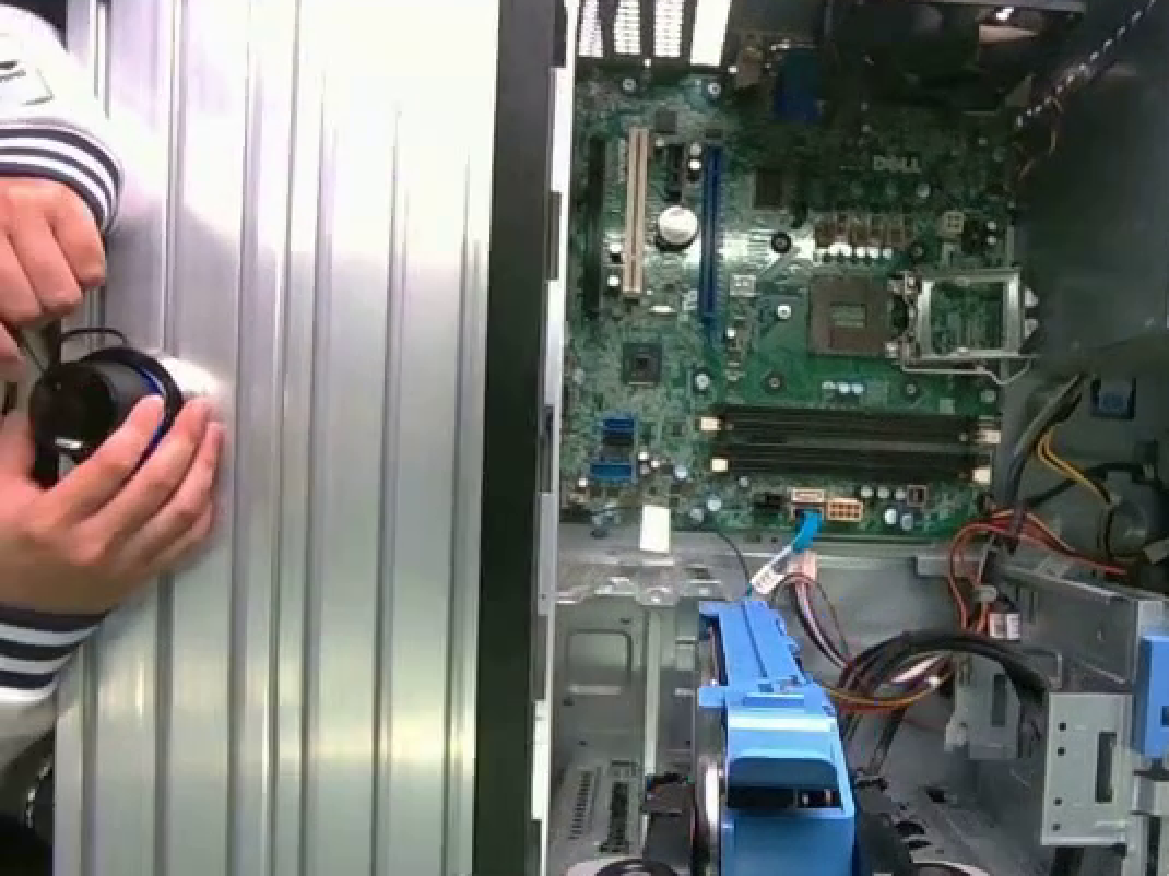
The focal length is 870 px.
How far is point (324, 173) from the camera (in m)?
0.462
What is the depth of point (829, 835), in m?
0.135
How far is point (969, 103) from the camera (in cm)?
41.8
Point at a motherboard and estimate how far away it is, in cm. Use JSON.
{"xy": [798, 298], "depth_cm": 46.3}
